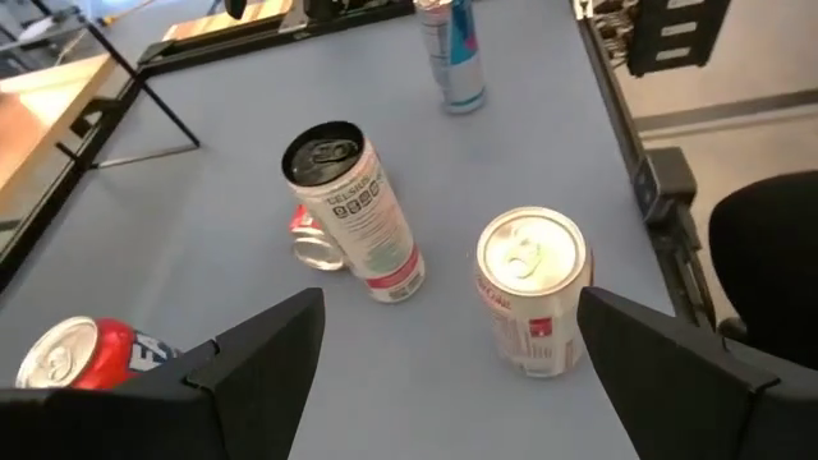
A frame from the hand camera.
1. Suppose a calibration error shifted a marker from the tall can @ (467, 96) to the small pale can @ (316, 249). In which direction is the shift, left or right?
left
2. If this image were a map with north pointing up, which of the tall can @ (467, 96) or the small pale can @ (316, 249) would lie further north?
the tall can
3. From the camera's view, which of left or right makes the statement 'the small pale can @ (316, 249) lies to the ___ of the tall can @ (467, 96)' true?
left
